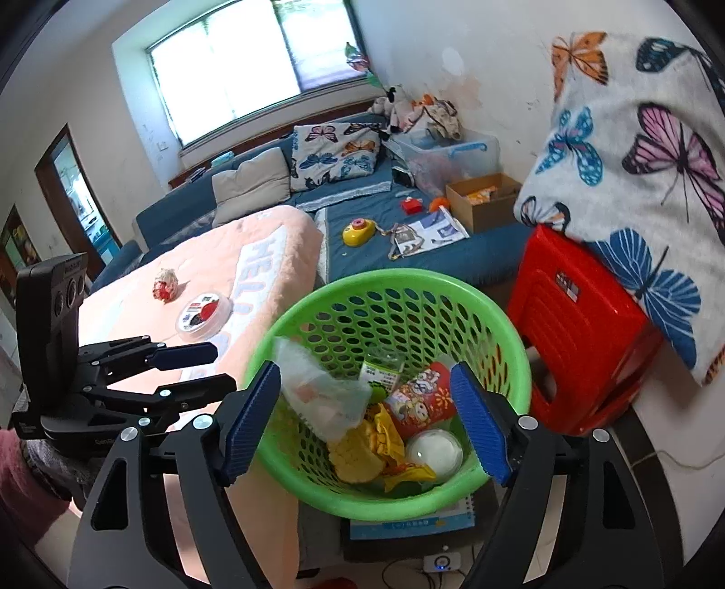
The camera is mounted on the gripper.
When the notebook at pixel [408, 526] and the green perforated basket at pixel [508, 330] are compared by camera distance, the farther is the notebook.
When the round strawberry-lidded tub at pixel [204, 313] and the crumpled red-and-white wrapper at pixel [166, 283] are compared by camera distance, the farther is the crumpled red-and-white wrapper.
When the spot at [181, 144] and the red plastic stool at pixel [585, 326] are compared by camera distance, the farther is the spot at [181, 144].
